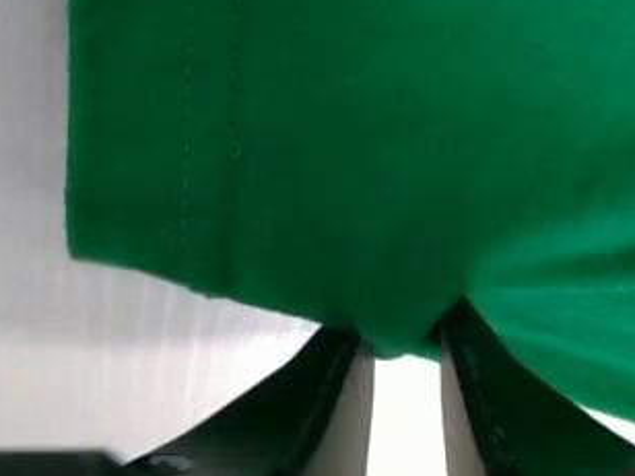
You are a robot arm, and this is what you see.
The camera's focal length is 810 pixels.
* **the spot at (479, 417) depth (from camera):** 8.8 cm
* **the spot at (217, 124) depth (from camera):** 12.3 cm
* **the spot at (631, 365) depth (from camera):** 15.9 cm
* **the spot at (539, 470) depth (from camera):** 7.0 cm
